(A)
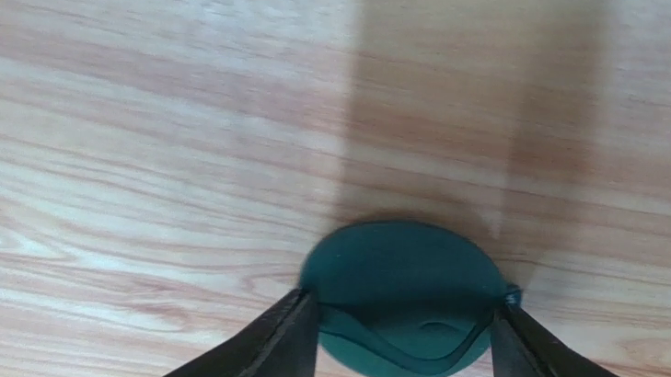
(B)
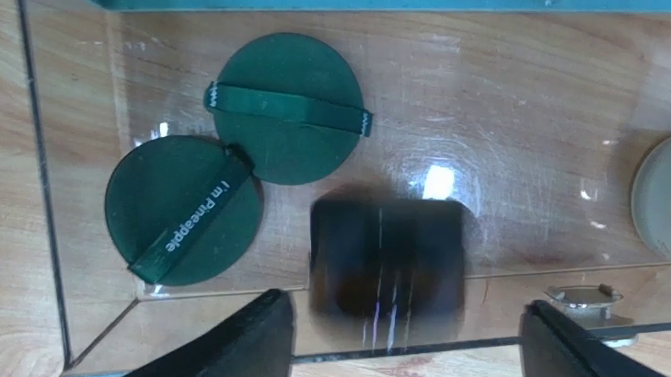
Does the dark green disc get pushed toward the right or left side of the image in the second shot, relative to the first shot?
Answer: Left.
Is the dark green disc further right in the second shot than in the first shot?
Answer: No.
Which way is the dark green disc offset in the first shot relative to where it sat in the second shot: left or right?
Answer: Right.
